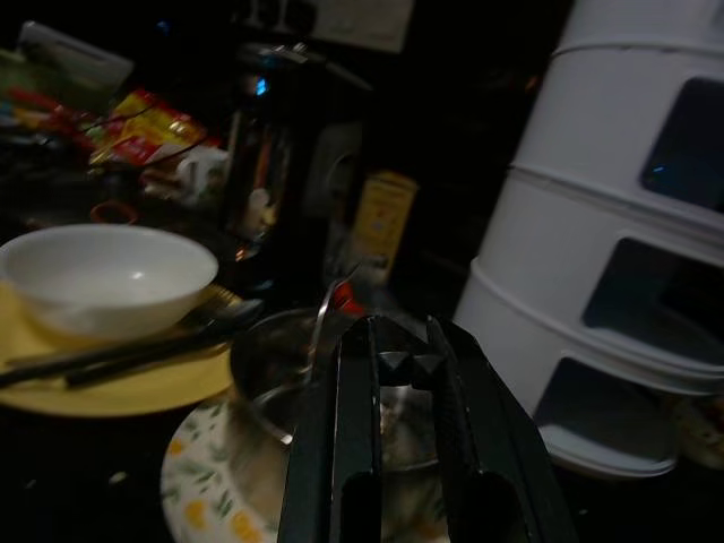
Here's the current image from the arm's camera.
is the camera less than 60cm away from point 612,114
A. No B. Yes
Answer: B. Yes
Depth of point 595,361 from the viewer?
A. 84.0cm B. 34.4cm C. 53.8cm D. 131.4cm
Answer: B. 34.4cm
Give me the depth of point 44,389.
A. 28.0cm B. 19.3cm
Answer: A. 28.0cm
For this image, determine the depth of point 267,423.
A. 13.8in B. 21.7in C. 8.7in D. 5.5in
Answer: C. 8.7in
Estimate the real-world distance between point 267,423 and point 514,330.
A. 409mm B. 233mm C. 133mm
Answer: B. 233mm
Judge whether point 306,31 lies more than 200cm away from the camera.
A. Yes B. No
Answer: B. No
